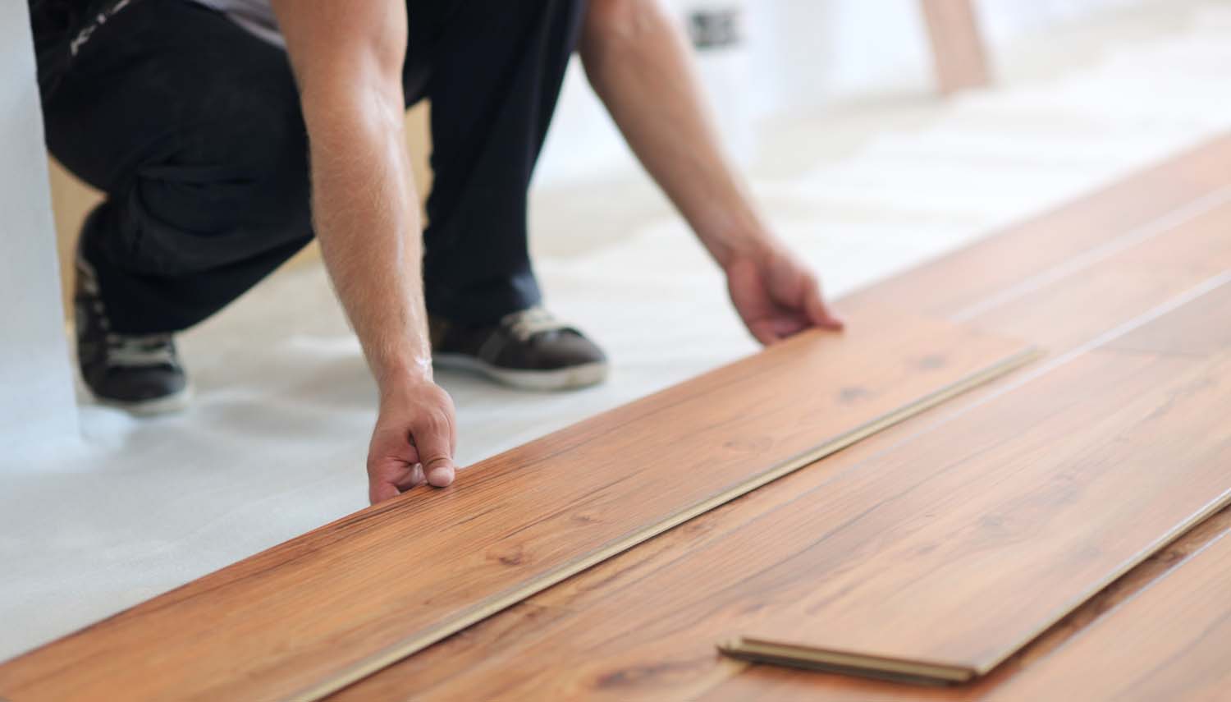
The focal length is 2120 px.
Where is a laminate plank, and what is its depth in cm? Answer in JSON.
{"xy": [598, 586], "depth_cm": 212.4}
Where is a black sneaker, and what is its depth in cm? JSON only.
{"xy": [521, 351], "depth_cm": 288.6}
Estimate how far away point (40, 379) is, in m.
2.686
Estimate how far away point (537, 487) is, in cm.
230.3
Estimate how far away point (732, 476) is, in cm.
231.2
